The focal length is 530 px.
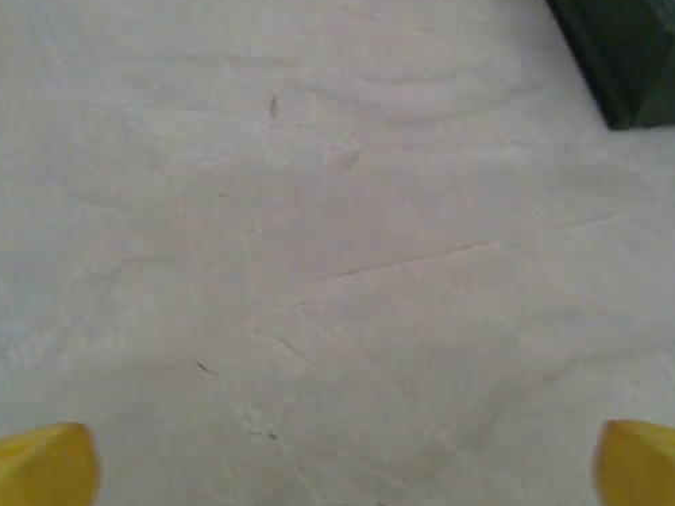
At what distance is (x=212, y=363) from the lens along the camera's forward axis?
14.4 centimetres

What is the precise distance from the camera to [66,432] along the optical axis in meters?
0.086

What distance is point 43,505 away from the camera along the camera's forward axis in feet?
0.261

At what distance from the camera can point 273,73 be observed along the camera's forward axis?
0.221 metres

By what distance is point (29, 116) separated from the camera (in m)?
0.208

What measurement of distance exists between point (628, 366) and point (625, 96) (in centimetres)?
10.6

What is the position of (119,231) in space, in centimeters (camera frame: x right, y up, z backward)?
(-7.1, 0.7, -17.2)

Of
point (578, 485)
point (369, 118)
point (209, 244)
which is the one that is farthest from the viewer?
point (369, 118)

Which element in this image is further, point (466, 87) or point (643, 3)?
point (466, 87)

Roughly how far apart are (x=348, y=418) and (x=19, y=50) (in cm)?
22.2

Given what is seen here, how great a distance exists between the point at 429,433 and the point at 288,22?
0.194 m

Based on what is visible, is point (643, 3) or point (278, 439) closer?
point (278, 439)

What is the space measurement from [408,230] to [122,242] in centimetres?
9.1

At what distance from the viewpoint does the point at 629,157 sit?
186 mm

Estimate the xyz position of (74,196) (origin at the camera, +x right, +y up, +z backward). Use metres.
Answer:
(-0.090, 0.019, -0.182)

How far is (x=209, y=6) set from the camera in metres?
0.254

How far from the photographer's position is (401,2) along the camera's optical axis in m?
0.251

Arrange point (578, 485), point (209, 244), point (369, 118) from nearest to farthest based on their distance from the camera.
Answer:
1. point (578, 485)
2. point (209, 244)
3. point (369, 118)

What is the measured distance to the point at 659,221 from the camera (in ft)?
0.552

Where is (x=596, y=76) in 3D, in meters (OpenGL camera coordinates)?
(0.101, 0.069, -0.205)

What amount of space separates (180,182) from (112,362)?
68 mm

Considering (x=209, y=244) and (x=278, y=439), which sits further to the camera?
(x=209, y=244)

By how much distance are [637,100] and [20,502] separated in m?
0.209
